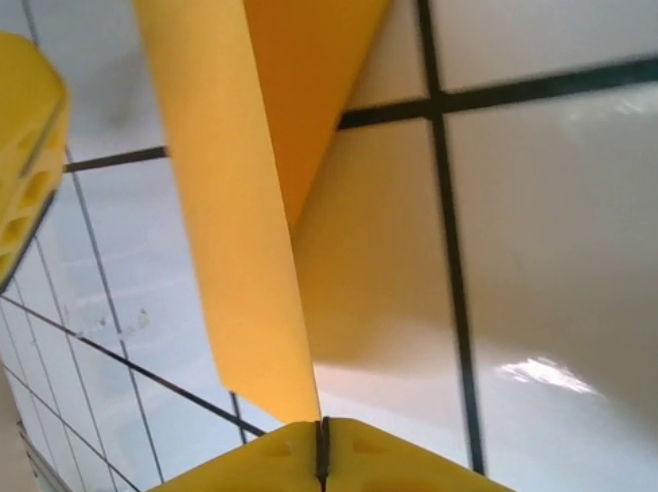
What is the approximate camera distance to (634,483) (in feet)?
0.300

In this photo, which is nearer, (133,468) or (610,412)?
(610,412)

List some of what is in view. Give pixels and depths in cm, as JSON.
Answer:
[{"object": "sheet", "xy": [220, 168], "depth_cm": 13.6}]

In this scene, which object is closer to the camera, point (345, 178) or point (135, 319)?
point (345, 178)

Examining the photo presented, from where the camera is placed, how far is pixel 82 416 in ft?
1.226

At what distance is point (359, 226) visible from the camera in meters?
0.121

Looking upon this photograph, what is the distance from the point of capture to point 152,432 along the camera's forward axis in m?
0.268

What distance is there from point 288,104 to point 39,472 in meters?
0.678

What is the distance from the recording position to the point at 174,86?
14.7 centimetres

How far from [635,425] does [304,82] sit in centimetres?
8.5

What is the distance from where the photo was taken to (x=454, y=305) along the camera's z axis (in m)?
0.108

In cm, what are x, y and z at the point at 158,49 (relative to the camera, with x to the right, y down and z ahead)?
(-4.9, -5.7, 15.1)

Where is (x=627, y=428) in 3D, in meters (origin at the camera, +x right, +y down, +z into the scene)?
(0.050, 0.031, 0.090)

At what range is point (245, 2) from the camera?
4.20 inches

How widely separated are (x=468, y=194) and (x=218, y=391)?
0.136 metres

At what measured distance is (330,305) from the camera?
136mm

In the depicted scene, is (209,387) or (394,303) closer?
(394,303)

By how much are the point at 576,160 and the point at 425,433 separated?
0.072 meters
